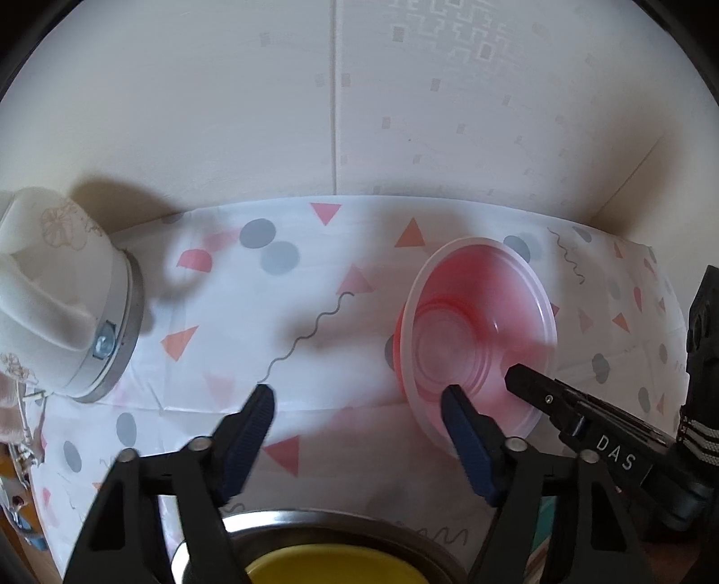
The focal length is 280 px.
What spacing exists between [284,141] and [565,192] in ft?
0.990

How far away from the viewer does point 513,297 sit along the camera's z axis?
5.91 inches

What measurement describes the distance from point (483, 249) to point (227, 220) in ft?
0.657

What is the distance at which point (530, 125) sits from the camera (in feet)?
0.515

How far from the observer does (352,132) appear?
6.80 inches

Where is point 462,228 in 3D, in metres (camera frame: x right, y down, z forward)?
(0.094, -0.073, 0.222)

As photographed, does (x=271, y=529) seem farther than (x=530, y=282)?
No

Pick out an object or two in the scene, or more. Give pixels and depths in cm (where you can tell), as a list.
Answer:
- metal dish [314,521]: 9.5 cm
- white flowered kettle [59,292]
- cloth-covered table [292,279]: 19.3 cm
- yellow plate [332,566]

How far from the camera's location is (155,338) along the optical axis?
0.168m

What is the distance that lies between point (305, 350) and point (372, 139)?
16.3 cm

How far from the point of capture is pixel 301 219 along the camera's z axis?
0.214 metres

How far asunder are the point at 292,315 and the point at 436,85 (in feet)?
0.630

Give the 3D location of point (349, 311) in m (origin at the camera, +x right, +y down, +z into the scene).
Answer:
(-0.004, 0.000, 0.187)

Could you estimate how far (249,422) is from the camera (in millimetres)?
83

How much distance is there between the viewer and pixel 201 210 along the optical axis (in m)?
0.212

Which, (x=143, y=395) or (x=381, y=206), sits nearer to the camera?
(x=143, y=395)

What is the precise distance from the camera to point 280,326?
0.588ft

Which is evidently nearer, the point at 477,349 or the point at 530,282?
the point at 530,282
